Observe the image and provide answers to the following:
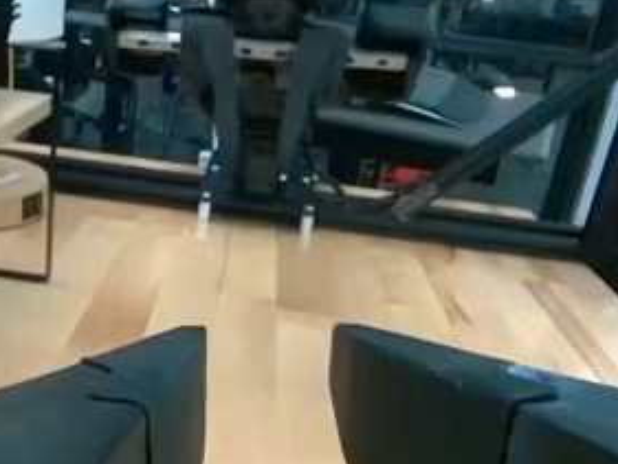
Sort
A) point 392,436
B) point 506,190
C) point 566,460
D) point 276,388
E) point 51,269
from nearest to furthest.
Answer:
point 566,460, point 392,436, point 276,388, point 51,269, point 506,190

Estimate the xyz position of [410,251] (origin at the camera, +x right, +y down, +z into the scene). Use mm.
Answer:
(97, 20, 734)

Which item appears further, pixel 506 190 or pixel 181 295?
pixel 506 190

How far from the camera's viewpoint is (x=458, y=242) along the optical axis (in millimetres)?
774

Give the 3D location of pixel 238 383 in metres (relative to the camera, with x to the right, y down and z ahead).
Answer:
(-0.047, 0.097, 0.455)

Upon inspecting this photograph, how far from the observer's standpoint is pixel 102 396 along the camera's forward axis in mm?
65

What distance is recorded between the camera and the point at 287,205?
0.753 metres

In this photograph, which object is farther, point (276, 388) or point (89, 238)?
point (89, 238)

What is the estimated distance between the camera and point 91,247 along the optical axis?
610 mm

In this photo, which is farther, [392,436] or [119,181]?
[119,181]

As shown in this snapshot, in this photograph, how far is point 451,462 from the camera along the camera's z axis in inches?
2.86

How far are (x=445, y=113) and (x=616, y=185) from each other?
342 mm

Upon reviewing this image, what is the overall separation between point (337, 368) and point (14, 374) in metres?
0.369

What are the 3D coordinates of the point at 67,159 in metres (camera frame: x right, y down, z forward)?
(-0.274, -0.082, 0.774)

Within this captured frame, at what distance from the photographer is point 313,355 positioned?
1.673ft

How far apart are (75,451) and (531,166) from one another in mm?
952

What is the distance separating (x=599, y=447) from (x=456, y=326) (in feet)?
1.801

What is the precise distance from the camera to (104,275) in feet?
1.851

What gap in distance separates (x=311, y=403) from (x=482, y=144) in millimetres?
406

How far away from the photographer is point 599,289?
724 millimetres

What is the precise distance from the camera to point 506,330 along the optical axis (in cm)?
60.2

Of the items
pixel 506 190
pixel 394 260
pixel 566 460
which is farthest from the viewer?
pixel 506 190

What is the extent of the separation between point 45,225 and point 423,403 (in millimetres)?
608
